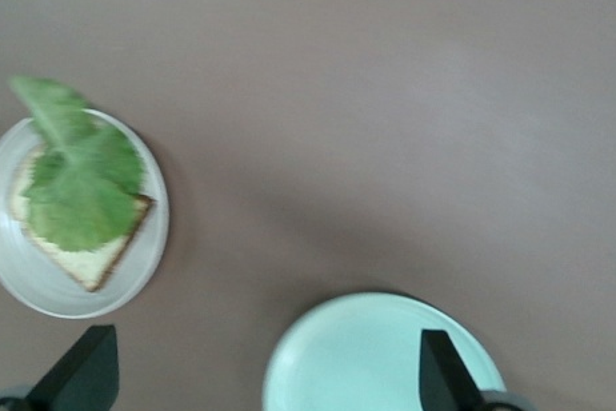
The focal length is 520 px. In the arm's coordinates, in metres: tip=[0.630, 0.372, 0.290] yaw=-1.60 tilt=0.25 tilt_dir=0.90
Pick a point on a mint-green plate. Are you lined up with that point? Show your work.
Mint-green plate: pixel (340, 399)
Where the gripper would land: (360, 233)
Error right in the picture ~ -0.019 m
Error up in the picture ~ -0.145 m
Picture right, in the arm's axes = (cos(yaw), sin(yaw)) = (cos(-1.60), sin(-1.60)) = (-0.029, -1.000)
Picture up, in the arm's axes = (-sin(yaw), cos(yaw)) = (1.000, -0.029)
Move = error right * picture right + error up * picture up = -0.019 * (-0.029, -1.000) + (-0.145) * (1.000, -0.029) = (-0.144, 0.023) m
Target = tip + move = (0.630, 0.372) + (-0.144, 0.023) = (0.486, 0.395) m
Length of the move = sqrt((-0.144)**2 + 0.023**2) = 0.146 m
Lined up (within 0.02 m)? 0.146 >= 0.02, so no
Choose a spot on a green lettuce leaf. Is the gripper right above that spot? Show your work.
Green lettuce leaf: pixel (88, 168)
Where the gripper would land: (360, 233)
Error right in the picture ~ -0.250 m
Error up in the picture ~ 0.060 m
Picture right, in the arm's axes = (cos(yaw), sin(yaw)) = (cos(-1.60), sin(-1.60)) = (-0.029, -1.000)
Picture up, in the arm's axes = (-sin(yaw), cos(yaw)) = (1.000, -0.029)
Move = error right * picture right + error up * picture up = -0.250 * (-0.029, -1.000) + 0.060 * (1.000, -0.029) = (0.067, 0.248) m
Target = tip + move = (0.630, 0.372) + (0.067, 0.248) = (0.697, 0.620) m
Length of the move = sqrt(0.067**2 + 0.248**2) = 0.257 m
Lined up (within 0.02 m)? 0.257 >= 0.02, so no
